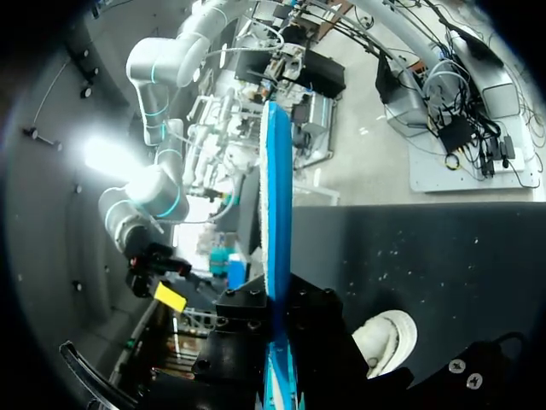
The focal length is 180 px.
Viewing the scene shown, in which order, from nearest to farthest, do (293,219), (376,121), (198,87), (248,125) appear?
1. (293,219)
2. (376,121)
3. (248,125)
4. (198,87)

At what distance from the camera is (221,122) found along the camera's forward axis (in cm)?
154.5

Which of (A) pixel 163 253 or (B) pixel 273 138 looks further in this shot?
(A) pixel 163 253

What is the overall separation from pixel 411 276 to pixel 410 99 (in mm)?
833

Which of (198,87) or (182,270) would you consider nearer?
(182,270)

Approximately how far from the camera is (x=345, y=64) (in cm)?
157.9

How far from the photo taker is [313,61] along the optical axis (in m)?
1.45

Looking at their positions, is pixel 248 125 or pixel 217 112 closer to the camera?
pixel 217 112

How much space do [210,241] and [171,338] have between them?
9.935ft

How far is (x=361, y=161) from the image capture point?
131.2 cm

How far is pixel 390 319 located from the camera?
0.15 meters

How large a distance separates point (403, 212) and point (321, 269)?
0.757ft

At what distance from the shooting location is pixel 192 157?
121.7cm

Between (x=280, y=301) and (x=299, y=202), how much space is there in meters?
1.86

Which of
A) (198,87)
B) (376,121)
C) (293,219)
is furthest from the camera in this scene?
(198,87)

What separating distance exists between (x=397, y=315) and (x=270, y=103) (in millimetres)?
248

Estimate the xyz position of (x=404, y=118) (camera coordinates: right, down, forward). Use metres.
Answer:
(0.616, -0.447, 0.633)

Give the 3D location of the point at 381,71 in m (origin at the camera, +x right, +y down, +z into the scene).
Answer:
(0.480, -0.643, 0.543)

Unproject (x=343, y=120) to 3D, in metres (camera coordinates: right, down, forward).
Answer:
(0.671, -0.927, 1.609)

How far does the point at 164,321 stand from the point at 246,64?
492.6 cm

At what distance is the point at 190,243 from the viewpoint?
192.25 inches

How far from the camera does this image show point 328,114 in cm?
173.3

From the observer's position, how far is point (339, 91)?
165.8 centimetres
